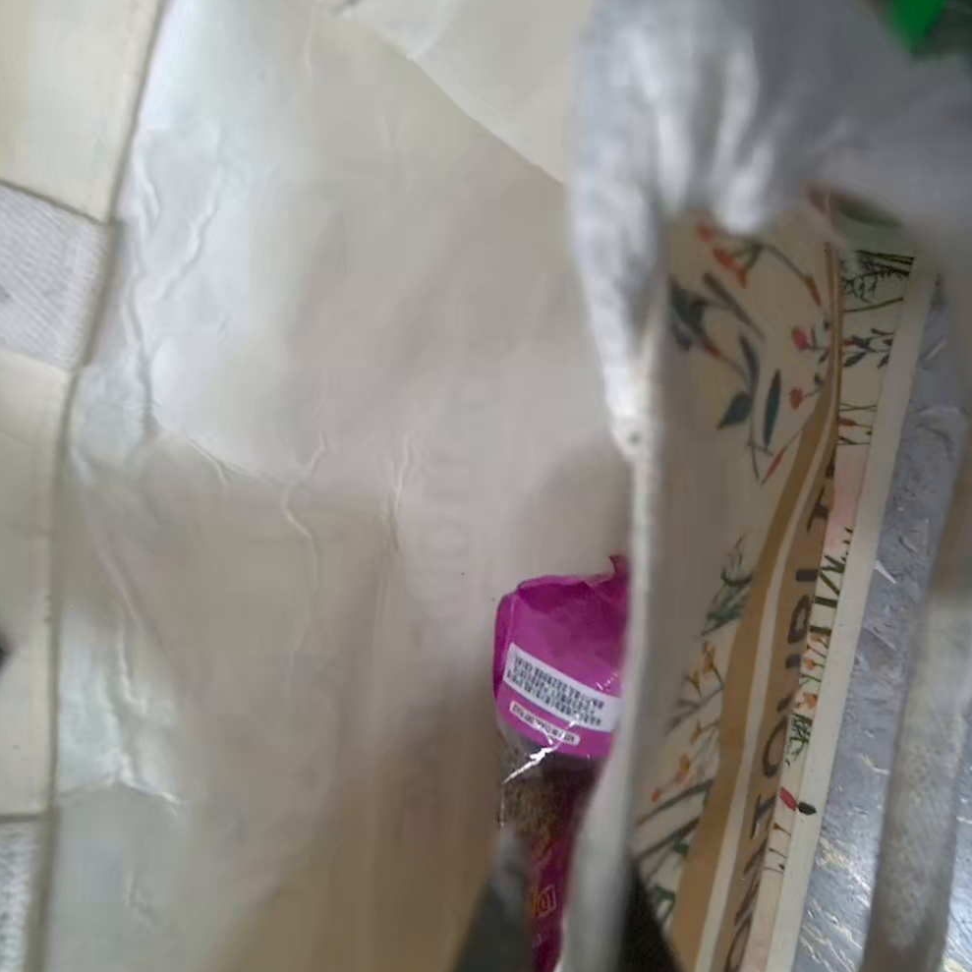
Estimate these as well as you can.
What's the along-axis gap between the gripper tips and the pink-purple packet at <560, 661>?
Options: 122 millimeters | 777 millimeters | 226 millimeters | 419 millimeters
122 millimeters
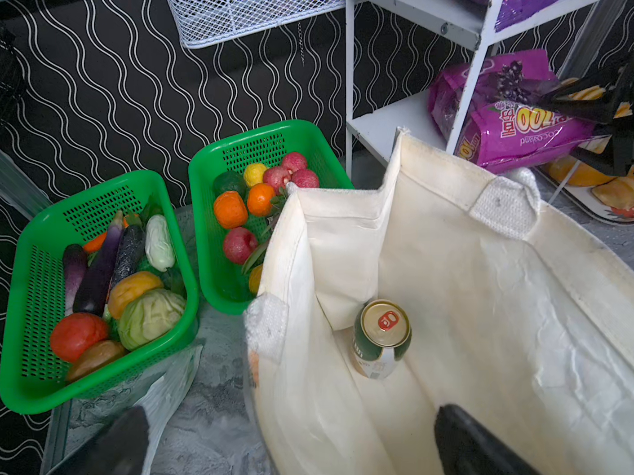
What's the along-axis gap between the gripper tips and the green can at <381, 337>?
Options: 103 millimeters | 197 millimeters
197 millimeters
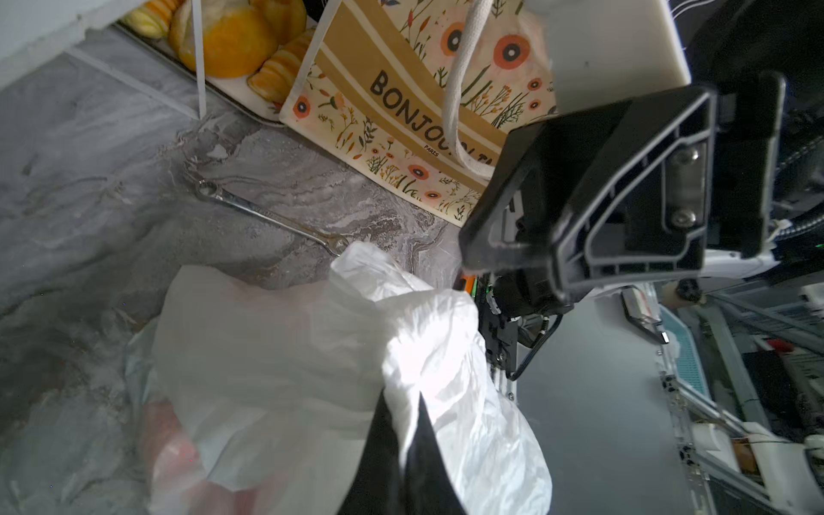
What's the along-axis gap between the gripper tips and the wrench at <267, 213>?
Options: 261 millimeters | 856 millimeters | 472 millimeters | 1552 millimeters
261 millimeters
